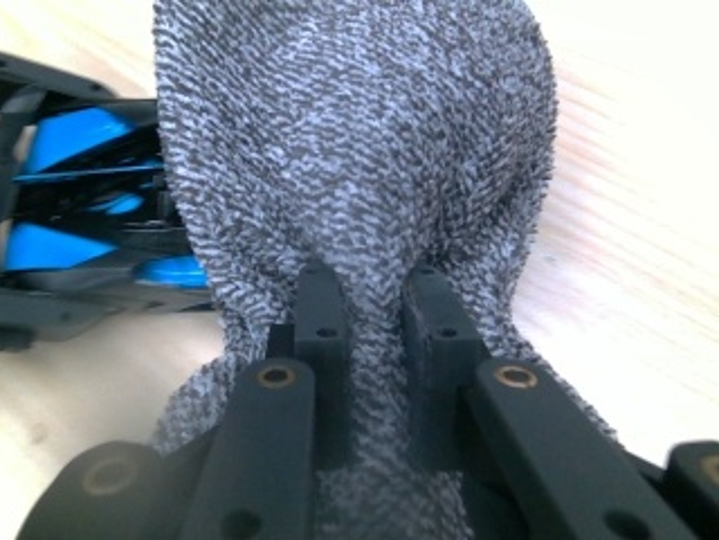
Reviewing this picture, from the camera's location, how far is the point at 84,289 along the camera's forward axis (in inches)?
5.01

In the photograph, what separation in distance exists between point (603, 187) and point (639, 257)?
0.078ft

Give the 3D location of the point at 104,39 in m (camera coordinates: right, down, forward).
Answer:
(-0.104, -0.094, 0.191)

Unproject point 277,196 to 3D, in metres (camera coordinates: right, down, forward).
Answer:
(-0.017, -0.015, 0.100)

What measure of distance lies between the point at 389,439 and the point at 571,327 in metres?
0.078

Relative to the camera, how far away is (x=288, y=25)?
11.1 centimetres

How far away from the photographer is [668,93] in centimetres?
16.3

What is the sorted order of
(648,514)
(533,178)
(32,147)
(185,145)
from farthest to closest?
(32,147) > (533,178) > (185,145) > (648,514)

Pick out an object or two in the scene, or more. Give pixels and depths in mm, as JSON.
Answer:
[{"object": "nubby cloth", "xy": [353, 145], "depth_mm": 97}, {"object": "car", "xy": [88, 196], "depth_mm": 134}]

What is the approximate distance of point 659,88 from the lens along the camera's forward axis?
0.164 m

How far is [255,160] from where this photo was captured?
0.101 meters

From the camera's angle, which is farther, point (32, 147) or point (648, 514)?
point (32, 147)

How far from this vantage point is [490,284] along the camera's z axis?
0.358 ft

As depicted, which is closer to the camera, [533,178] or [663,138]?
[533,178]

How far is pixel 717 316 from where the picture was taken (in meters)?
0.140

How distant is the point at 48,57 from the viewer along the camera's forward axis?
0.624ft

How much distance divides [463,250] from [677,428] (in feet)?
0.249
